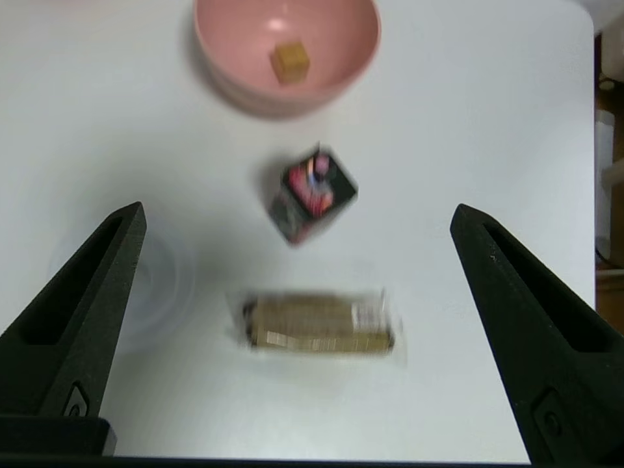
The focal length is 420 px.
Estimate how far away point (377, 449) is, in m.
0.318
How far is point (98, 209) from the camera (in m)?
0.346
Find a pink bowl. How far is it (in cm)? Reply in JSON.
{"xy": [241, 26], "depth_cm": 38.9}
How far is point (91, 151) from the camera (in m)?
0.360
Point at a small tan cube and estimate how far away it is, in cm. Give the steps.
Location: (290, 59)
Opposite edges: (286, 42), (294, 83)
Apparent size = sqrt((294 - 286)**2 + (83 - 42)**2) = 42 px
Actual size ~ 3.8 cm
Depth = focal length * actual size / apparent size = 420 * 3.8 / 42 = 38.0 cm
